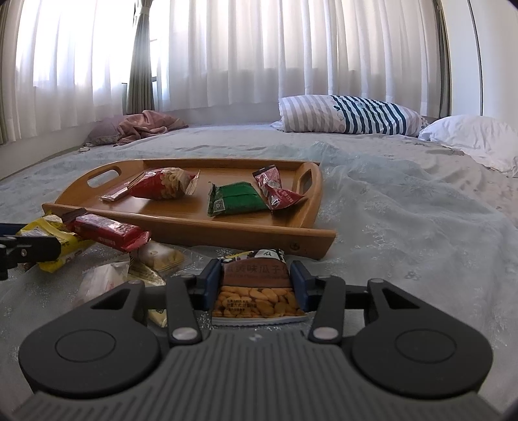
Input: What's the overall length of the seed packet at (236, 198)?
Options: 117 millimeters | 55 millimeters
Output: 55 millimeters
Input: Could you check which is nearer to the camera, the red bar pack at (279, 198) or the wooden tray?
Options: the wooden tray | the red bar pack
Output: the wooden tray
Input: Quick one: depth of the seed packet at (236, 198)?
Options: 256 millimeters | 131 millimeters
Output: 256 millimeters
